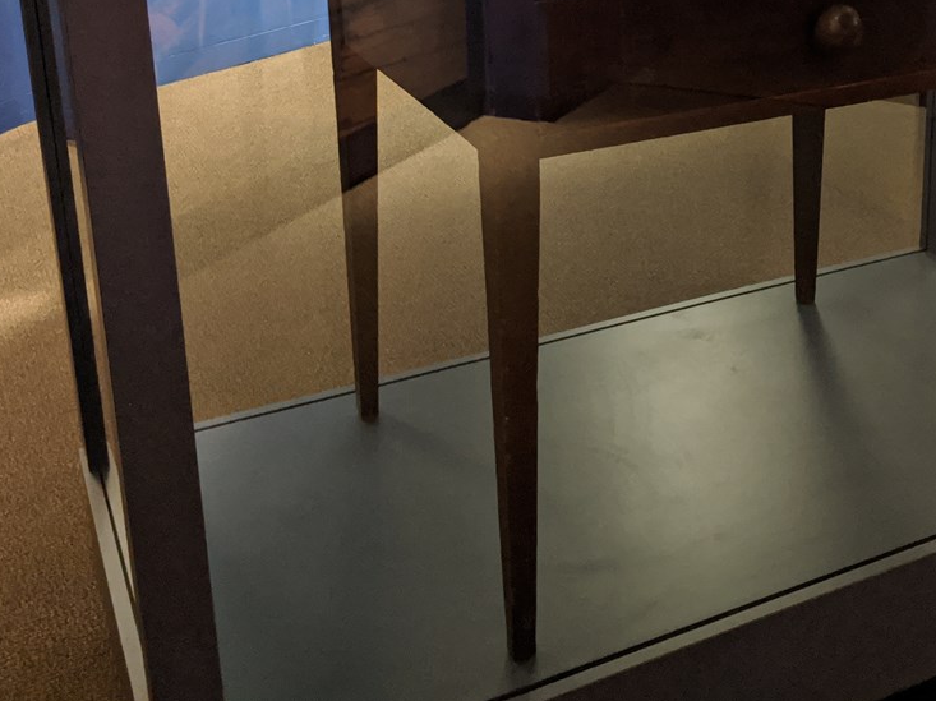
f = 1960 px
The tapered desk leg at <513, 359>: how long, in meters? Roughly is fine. 0.6 meters
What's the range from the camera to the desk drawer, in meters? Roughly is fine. 2.1 meters
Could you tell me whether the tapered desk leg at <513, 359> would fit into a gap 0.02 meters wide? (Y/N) N
